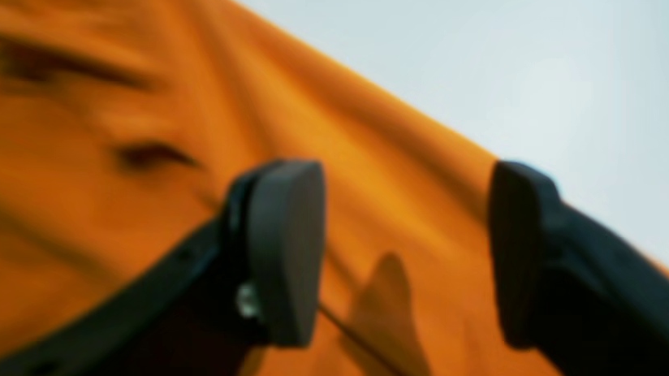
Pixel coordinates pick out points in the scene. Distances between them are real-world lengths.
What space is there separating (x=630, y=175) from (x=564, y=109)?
0.038 meters

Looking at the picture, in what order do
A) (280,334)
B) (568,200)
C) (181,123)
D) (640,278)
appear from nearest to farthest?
(640,278), (280,334), (568,200), (181,123)

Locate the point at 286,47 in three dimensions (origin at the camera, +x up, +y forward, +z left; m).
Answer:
(0.068, 0.230, 0.022)

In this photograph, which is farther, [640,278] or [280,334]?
[280,334]

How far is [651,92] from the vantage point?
167mm

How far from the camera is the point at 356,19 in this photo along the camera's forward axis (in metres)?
0.227

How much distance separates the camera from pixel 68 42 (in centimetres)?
27.3

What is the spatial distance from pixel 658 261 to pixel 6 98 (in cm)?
34.4

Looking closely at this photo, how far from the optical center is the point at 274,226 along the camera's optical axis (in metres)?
0.084

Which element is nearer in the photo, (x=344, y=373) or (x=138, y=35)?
(x=344, y=373)

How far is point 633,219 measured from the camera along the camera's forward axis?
154 mm

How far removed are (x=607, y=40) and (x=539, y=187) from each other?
0.143 m

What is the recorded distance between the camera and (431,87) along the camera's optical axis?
201mm

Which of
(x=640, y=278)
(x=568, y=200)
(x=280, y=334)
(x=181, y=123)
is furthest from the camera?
(x=181, y=123)

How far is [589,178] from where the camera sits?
6.50 inches

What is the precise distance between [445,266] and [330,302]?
0.049m

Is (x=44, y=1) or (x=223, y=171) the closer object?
(x=223, y=171)

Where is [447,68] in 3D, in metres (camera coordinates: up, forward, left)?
(0.054, 0.201, -0.052)

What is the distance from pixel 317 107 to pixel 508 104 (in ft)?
0.291

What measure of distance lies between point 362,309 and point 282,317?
0.300 ft

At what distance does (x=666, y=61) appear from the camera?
6.66 inches

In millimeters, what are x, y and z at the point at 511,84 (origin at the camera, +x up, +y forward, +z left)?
(45, 189, -78)

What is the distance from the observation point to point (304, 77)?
0.223 meters
